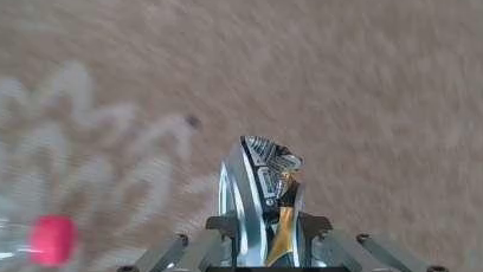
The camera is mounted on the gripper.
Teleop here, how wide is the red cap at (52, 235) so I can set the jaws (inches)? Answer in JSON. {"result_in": 1.0}
